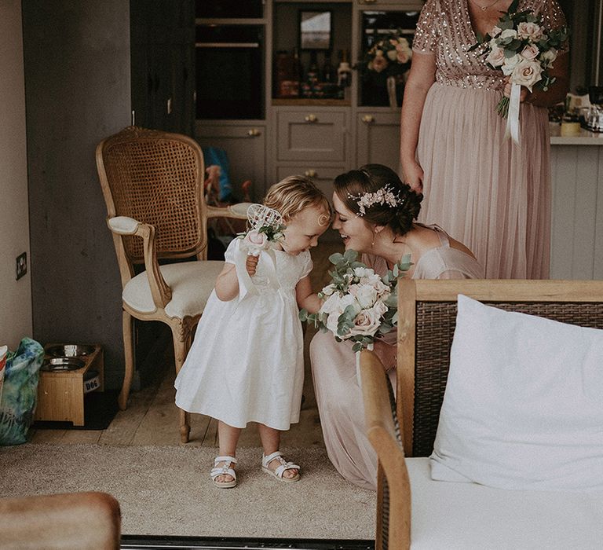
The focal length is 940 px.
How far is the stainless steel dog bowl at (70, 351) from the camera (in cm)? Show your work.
Endpoints: (45, 351), (94, 351)
True span ≈ 19.7 cm
Apparent span = 94 - 45 = 49 px
Distance = focal length * true span / apparent span = 940 * 19.7 / 49 = 377.9 cm
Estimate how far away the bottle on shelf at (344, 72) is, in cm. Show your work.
Endpoints: (344, 51), (344, 98)
True span ≈ 36.2 cm
Apparent span = 98 - 51 = 47 px
Distance = focal length * true span / apparent span = 940 * 36.2 / 47 = 724.0 cm
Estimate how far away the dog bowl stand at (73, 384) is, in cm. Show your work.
Endpoints: (73, 344), (73, 426)
True span ≈ 30.2 cm
Apparent span = 426 - 344 = 82 px
Distance = focal length * true span / apparent span = 940 * 30.2 / 82 = 346.2 cm
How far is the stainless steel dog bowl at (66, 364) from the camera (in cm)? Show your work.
Endpoints: (42, 364), (84, 364)
True span ≈ 15.8 cm
Apparent span = 84 - 42 = 42 px
Distance = focal length * true span / apparent span = 940 * 15.8 / 42 = 353.6 cm
